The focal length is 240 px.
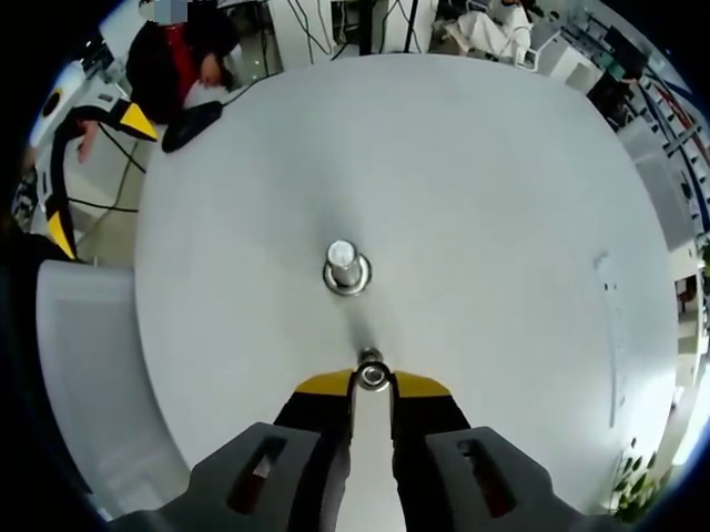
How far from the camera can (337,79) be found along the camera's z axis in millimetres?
251

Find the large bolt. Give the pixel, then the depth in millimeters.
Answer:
(346, 266), 125 millimeters

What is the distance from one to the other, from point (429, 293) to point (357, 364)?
82 mm

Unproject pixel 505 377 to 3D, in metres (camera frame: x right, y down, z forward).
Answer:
(0.132, 0.098, 0.172)

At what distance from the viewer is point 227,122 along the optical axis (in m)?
0.235

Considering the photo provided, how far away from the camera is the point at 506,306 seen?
18.7 cm

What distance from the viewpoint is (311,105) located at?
0.237 m

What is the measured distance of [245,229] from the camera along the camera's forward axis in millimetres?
200

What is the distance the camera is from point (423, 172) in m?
0.215

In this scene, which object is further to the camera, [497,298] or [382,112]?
[382,112]

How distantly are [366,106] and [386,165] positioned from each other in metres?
0.099

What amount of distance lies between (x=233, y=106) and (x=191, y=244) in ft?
0.707

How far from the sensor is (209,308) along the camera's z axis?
0.184 metres

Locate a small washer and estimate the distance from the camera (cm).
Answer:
(373, 375), 12.3 cm

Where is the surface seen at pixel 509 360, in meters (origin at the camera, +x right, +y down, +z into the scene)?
(0.136, 0.083, 0.176)

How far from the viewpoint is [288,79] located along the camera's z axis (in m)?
0.254

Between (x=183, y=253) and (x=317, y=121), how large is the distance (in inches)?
8.21

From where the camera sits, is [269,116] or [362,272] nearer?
[362,272]

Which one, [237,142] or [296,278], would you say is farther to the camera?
[237,142]
